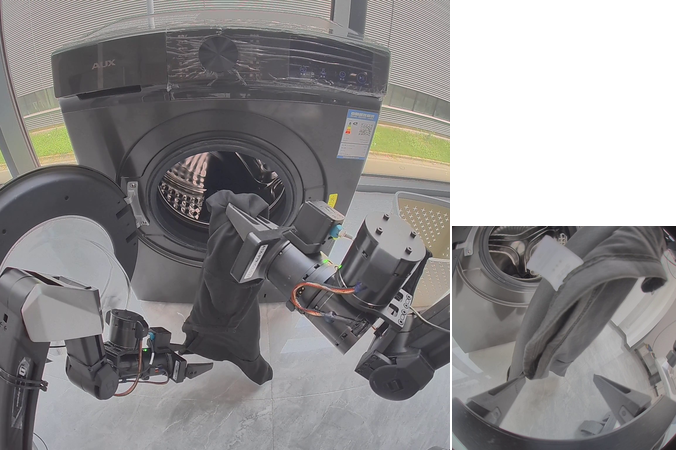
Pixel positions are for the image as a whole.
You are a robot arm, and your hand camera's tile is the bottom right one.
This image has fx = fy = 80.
From the look of it, point (557, 398) is 30.6 cm from the camera.
Point (493, 368) lies at a distance from point (499, 336) of about 15.1 cm.
From where the picture was taken, point (514, 335) is about 33.9 cm away.
Between point (495, 384) and point (563, 380), the object deeper in the scene is point (563, 380).
The distance separating point (557, 398) and point (584, 366) is roughly 29.8 cm.
Seen from the camera, point (584, 366) lies at a depth of 53.0 cm.
From the lens, point (493, 368) is about 24.2 cm away.
